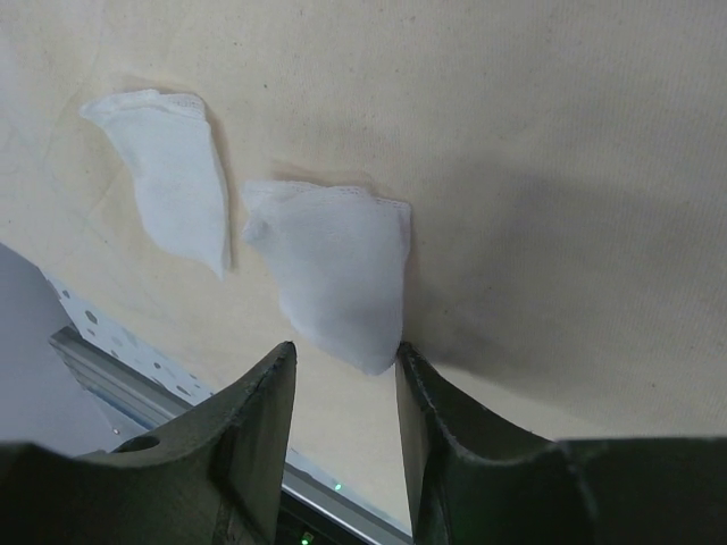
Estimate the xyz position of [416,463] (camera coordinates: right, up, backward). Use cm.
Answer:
(1.0, -4.0, -9.3)

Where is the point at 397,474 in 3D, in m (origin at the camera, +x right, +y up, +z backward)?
(0.013, -0.095, -0.213)

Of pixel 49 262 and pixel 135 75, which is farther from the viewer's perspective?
pixel 49 262

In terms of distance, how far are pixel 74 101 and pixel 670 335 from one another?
0.20 metres

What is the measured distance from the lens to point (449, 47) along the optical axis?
0.09 meters

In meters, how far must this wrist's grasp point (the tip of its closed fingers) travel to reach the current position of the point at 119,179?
0.12

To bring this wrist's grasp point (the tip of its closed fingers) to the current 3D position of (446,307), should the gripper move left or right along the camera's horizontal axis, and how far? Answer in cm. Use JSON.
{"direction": "right", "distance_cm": 3.1}

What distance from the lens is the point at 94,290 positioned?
10.48 inches

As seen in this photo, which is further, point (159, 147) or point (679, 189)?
point (159, 147)

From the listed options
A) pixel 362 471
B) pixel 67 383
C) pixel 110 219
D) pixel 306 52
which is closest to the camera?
pixel 306 52

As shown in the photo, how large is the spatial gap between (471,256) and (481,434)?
5.1 centimetres

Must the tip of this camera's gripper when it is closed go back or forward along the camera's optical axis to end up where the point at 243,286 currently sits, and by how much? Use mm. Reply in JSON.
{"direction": "forward", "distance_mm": 32}

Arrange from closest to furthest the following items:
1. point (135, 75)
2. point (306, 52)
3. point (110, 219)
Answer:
point (306, 52) < point (135, 75) < point (110, 219)

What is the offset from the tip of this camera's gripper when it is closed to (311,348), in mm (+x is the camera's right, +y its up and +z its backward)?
(-16, -5, -35)

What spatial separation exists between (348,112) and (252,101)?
31mm

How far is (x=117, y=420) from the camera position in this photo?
1.527 feet

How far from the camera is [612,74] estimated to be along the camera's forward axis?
0.08 meters

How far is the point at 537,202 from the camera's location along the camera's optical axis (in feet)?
0.32

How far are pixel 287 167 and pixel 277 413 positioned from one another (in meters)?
0.07

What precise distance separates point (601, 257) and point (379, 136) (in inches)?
2.30

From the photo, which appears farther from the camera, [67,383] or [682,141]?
[67,383]

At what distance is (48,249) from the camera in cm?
26.1

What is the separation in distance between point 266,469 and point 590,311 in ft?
0.28

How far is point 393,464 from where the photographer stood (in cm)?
20.9

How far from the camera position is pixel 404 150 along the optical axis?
0.351 ft

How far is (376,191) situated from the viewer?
0.12m

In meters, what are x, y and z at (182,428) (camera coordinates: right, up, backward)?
(-0.034, -0.028, -0.080)
